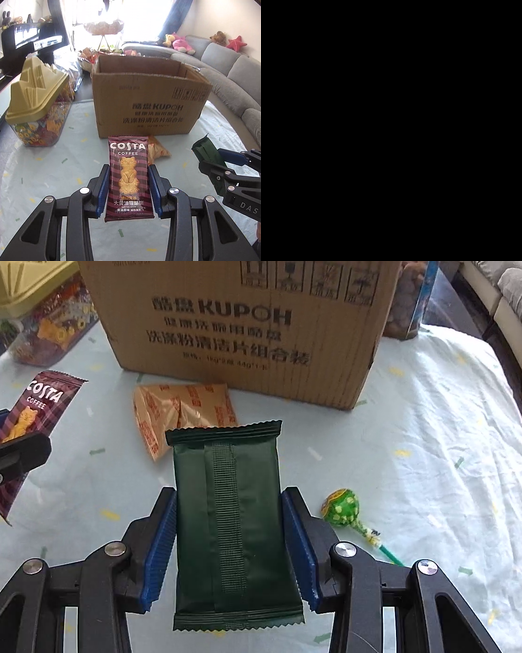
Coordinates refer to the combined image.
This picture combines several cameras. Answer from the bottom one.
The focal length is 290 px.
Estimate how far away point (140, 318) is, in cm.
21.5
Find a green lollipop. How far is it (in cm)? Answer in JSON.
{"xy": [342, 508], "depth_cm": 16.3}
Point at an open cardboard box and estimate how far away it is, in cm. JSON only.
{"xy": [249, 294], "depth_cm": 17.1}
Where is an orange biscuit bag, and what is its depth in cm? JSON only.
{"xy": [178, 416], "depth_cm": 20.2}
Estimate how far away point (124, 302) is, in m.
0.205
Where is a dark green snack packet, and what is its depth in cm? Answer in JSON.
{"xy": [232, 524], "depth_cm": 10.2}
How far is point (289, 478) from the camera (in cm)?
20.2
